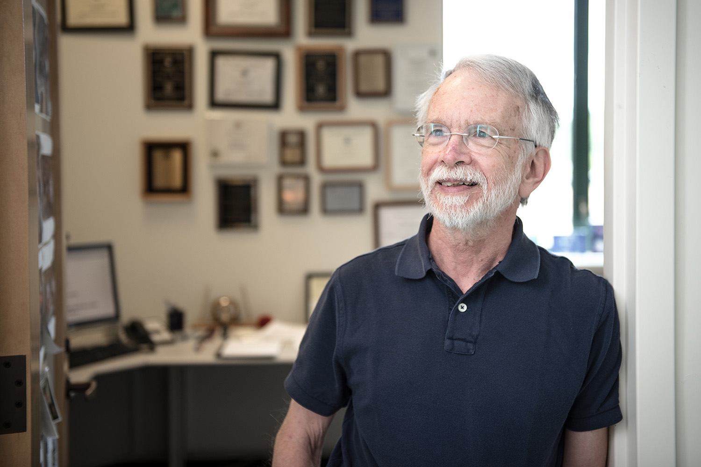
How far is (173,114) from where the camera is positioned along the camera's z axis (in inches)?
115

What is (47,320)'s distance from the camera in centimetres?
131

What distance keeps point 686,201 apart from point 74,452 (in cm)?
303

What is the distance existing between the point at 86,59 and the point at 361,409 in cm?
263

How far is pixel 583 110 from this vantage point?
136 inches

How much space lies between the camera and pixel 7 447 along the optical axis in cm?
96

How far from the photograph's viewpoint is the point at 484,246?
1.18 metres

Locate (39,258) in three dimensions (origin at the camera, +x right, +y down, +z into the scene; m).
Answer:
(-0.68, 0.05, 1.15)

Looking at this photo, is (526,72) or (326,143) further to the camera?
(326,143)

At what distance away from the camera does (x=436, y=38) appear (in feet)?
9.58

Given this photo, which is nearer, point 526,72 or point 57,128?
point 526,72

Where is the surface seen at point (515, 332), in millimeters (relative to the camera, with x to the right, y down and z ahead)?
(340, 205, 1093)

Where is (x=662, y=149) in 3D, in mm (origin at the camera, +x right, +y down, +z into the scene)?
(578, -156, 979)

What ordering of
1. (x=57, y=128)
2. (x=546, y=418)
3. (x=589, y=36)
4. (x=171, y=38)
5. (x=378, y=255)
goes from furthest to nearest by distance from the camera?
(x=589, y=36)
(x=171, y=38)
(x=57, y=128)
(x=378, y=255)
(x=546, y=418)

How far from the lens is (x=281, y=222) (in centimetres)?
298

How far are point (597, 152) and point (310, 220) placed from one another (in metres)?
1.98

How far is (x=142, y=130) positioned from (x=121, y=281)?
2.80 ft

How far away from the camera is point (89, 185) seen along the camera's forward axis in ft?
9.58

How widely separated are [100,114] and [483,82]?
8.03 ft

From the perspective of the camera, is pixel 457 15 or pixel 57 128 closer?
pixel 57 128

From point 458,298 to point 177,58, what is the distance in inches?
93.4

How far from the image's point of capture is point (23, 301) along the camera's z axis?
96cm

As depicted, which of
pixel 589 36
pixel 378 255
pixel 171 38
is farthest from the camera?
pixel 589 36
